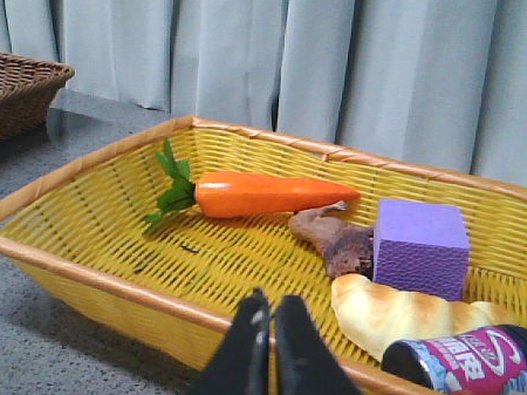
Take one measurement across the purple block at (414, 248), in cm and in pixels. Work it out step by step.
Actual size ≈ 6.1 cm
Edge pixels: (374, 244), (468, 254)
Size in pixels = √((468 - 374)² + (254 - 244)²) = 95 px
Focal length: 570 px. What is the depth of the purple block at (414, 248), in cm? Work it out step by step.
Distance from the camera = focal length · actual size / size in pixels = 570 · 6.1 / 95 = 36.6 cm
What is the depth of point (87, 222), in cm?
42.6
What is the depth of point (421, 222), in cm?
40.7
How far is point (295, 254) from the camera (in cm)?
46.4
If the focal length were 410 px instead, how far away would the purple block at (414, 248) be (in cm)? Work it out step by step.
Distance from the camera = focal length · actual size / size in pixels = 410 · 6.1 / 95 = 26.3 cm
